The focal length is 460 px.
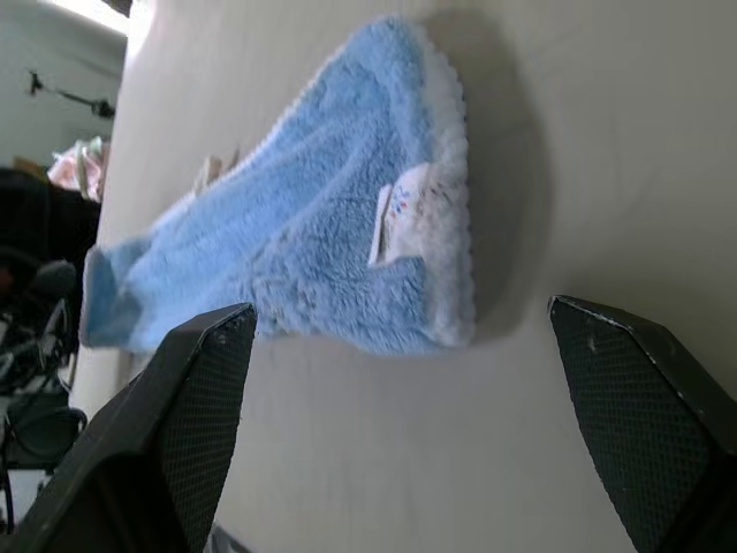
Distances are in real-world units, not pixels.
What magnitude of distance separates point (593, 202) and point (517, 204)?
1.8cm

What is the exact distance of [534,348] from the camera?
10.4 cm

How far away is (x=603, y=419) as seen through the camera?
0.079 m

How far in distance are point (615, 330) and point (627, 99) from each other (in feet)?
0.178

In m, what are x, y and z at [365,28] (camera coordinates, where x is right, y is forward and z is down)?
(0.001, 0.139, -0.076)

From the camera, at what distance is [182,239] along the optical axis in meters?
0.258

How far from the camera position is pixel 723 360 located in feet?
0.277

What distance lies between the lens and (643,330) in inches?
2.85

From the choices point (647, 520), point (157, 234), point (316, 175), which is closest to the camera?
point (647, 520)

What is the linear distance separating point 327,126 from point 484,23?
0.190 ft

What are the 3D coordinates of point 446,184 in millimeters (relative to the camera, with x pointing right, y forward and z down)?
(20, 110, -22)

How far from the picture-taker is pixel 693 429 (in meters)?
0.059

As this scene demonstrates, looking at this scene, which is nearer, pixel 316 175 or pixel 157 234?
pixel 316 175

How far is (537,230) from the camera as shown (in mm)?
108

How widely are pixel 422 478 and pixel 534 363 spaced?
5.3 centimetres

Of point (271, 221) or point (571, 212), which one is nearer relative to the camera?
point (571, 212)

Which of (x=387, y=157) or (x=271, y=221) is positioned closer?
(x=387, y=157)

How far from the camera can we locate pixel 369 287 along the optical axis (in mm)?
117

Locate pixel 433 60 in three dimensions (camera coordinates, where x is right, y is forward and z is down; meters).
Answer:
(0.020, 0.126, -0.060)

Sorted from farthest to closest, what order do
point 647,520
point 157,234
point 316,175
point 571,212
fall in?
point 157,234 > point 316,175 > point 571,212 > point 647,520

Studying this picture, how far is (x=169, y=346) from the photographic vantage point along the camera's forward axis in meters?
0.073

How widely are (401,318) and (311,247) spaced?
4.0 cm

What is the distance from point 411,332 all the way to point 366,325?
0.014 meters
